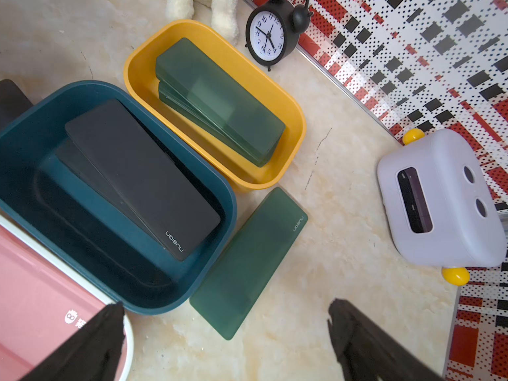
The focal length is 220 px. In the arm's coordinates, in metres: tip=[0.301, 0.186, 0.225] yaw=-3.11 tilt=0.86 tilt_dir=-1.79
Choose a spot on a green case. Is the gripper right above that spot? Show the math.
Green case: pixel (223, 299)
Spot straight below the gripper: (185, 298)
Error right in the picture ~ 0.052 m
Error up in the picture ~ -0.004 m
Picture right, in the arm's axes = (cos(yaw), sin(yaw)) = (cos(-3.11), sin(-3.11)) = (-1.000, -0.032)
Picture up, in the arm's axes = (-sin(yaw), cos(yaw)) = (0.032, -1.000)
Move = error right * picture right + error up * picture up = 0.052 * (-1.000, -0.032) + (-0.004) * (0.032, -1.000) = (-0.052, 0.002) m
New position = tip + move = (0.301, 0.186) + (-0.052, 0.002) = (0.249, 0.188) m
Length of the move = sqrt((-0.052)**2 + 0.002**2) = 0.052 m
Lined up (within 0.02 m)? 0.052 >= 0.02, so no
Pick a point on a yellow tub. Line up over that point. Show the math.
Yellow tub: pixel (258, 175)
Spot straight below the gripper: (185, 298)
Error right in the picture ~ 0.112 m
Error up in the picture ~ 0.169 m
Picture right, in the arm's axes = (cos(yaw), sin(yaw)) = (cos(-3.11), sin(-3.11)) = (-1.000, -0.032)
Picture up, in the arm's axes = (-sin(yaw), cos(yaw)) = (0.032, -1.000)
Move = error right * picture right + error up * picture up = 0.112 * (-1.000, -0.032) + 0.169 * (0.032, -1.000) = (-0.107, -0.173) m
New position = tip + move = (0.301, 0.186) + (-0.107, -0.173) = (0.194, 0.013) m
Length of the move = sqrt((-0.107)**2 + (-0.173)**2) = 0.203 m
Already lined up (within 0.02 m)? 0.203 >= 0.02, so no
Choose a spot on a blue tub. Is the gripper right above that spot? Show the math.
Blue tub: pixel (28, 183)
Spot straight below the gripper: (185, 298)
Error right in the picture ~ -0.191 m
Error up in the picture ~ 0.117 m
Picture right, in the arm's axes = (cos(yaw), sin(yaw)) = (cos(-3.11), sin(-3.11)) = (-1.000, -0.032)
Picture up, in the arm's axes = (-sin(yaw), cos(yaw)) = (0.032, -1.000)
Move = error right * picture right + error up * picture up = -0.191 * (-1.000, -0.032) + 0.117 * (0.032, -1.000) = (0.195, -0.111) m
New position = tip + move = (0.301, 0.186) + (0.195, -0.111) = (0.496, 0.075) m
Length of the move = sqrt(0.195**2 + (-0.111)**2) = 0.224 m
Lined up (within 0.02 m)? 0.224 >= 0.02, so no
